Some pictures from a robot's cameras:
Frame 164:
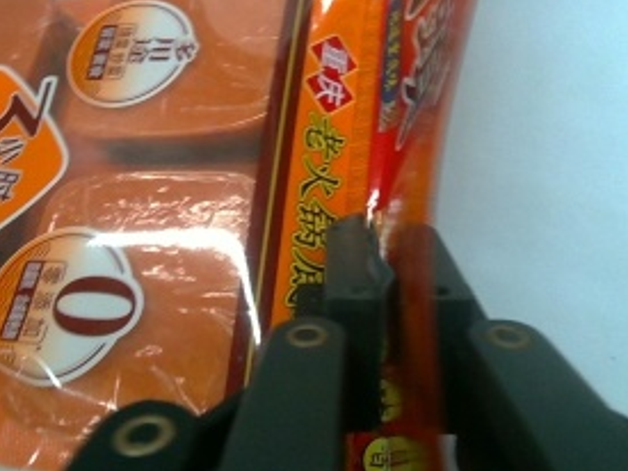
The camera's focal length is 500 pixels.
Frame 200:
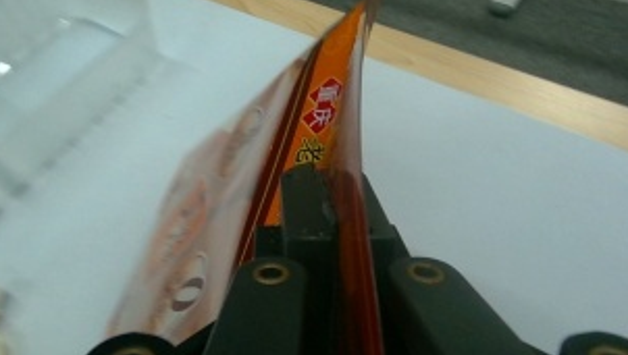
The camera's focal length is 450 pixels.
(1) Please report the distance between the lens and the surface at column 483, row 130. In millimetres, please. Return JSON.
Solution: {"answer_mm": 327}
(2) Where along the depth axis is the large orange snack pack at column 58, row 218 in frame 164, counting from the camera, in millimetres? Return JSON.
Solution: {"answer_mm": 120}
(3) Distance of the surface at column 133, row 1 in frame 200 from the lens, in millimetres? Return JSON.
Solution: {"answer_mm": 376}
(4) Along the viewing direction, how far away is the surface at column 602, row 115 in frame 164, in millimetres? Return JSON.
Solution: {"answer_mm": 126}
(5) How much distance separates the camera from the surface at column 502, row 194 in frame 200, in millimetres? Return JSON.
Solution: {"answer_mm": 301}
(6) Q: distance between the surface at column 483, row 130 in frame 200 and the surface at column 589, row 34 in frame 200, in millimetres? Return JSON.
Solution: {"answer_mm": 1207}
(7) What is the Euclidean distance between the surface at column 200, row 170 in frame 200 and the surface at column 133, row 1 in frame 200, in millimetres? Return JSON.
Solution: {"answer_mm": 178}
